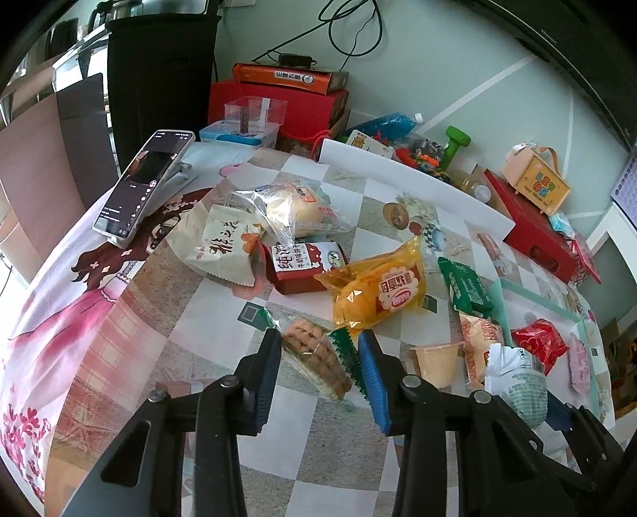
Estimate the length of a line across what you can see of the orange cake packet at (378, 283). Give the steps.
True span: about 4.8 cm
Edges: (368, 258), (390, 314)
Span in pixels = sqrt((390 - 368)^2 + (314 - 258)^2) = 60 px
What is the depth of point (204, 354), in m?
0.166
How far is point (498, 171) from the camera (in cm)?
54.9
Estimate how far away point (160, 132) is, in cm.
24.4
